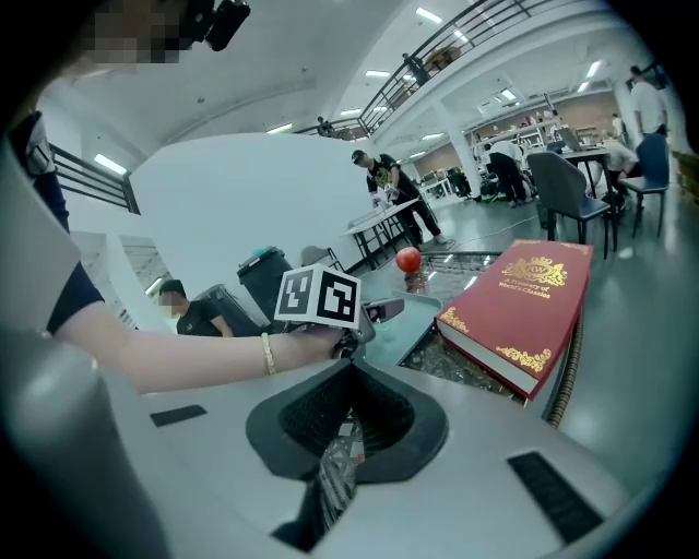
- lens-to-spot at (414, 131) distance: 3.87 metres.
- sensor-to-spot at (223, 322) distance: 1.09 metres.
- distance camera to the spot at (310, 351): 0.19 metres.
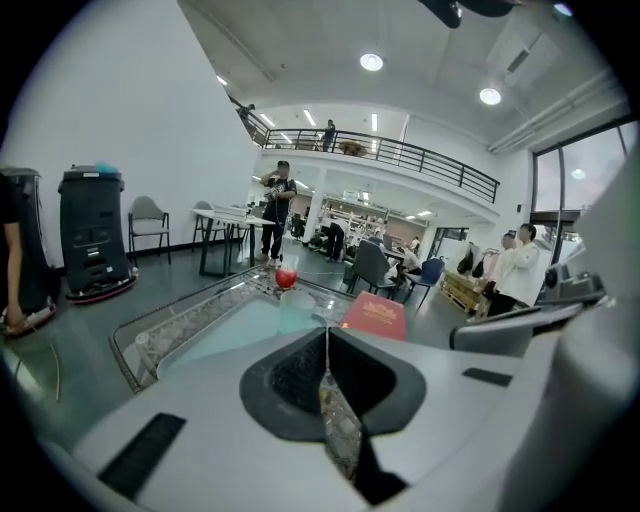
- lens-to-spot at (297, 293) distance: 0.35 metres.
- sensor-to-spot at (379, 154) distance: 3.78 metres.
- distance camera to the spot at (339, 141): 4.14 metres.
